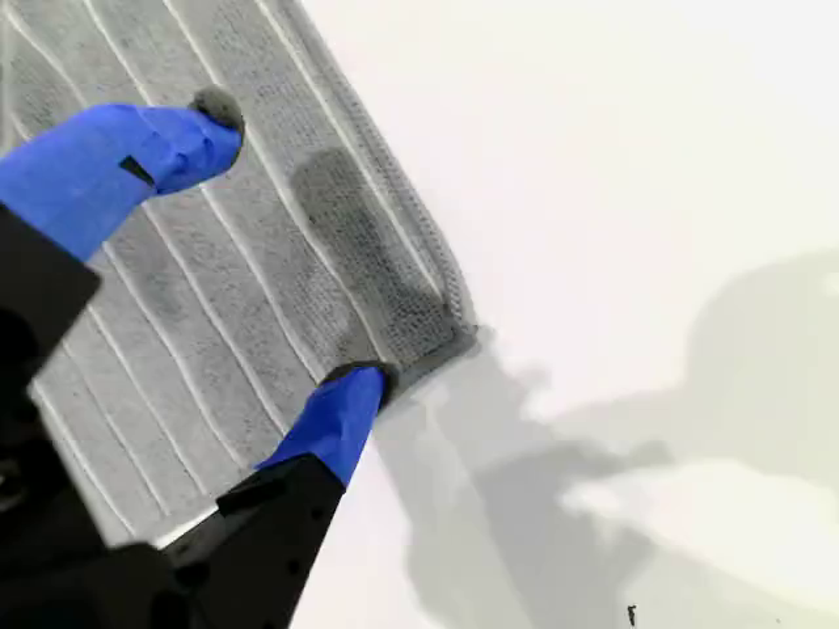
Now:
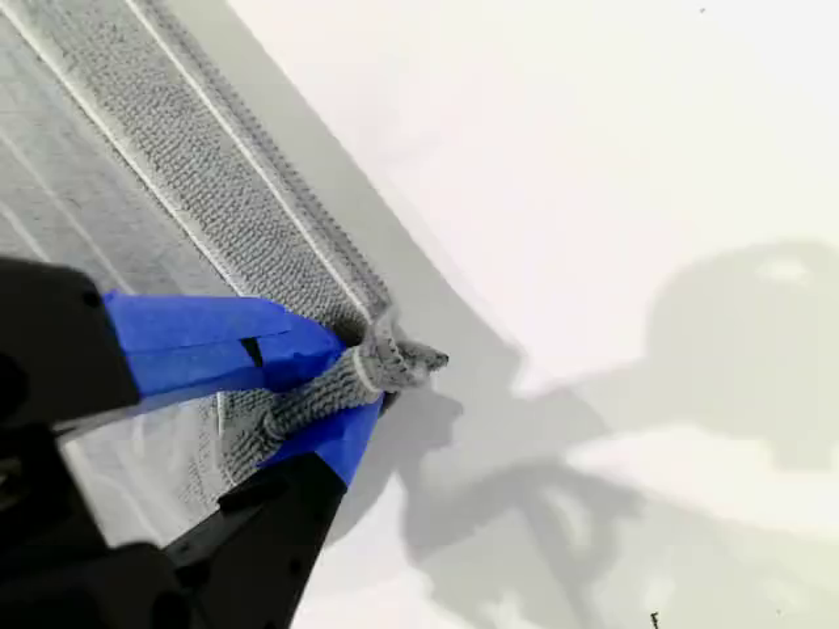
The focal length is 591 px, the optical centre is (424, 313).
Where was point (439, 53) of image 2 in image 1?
out of view
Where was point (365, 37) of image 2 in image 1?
out of view
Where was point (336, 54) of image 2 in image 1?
out of view
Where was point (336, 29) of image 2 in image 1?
out of view
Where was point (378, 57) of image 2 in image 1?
out of view
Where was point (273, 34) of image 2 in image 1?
out of view
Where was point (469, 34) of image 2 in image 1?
out of view
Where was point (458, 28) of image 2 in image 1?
out of view
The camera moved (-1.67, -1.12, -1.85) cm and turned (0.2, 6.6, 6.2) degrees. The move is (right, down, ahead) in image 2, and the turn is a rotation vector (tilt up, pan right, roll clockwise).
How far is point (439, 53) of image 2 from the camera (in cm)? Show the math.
In image 1: out of view, so can't triangulate
Depth by eye ≈ 15.4 cm
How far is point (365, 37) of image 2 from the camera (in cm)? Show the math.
In image 1: out of view, so can't triangulate
Depth by eye ≈ 15.7 cm
